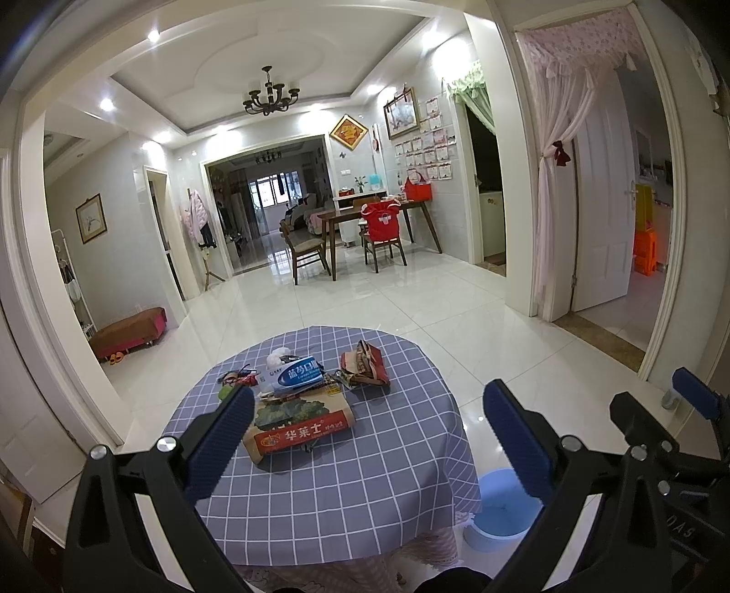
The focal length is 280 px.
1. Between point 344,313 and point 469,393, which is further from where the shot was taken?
point 344,313
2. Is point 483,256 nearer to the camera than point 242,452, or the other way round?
point 242,452
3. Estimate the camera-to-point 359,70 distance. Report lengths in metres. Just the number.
2.68
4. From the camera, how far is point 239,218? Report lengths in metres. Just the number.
4.76
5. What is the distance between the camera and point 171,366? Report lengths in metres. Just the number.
1.95
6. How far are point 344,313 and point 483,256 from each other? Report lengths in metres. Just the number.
1.71
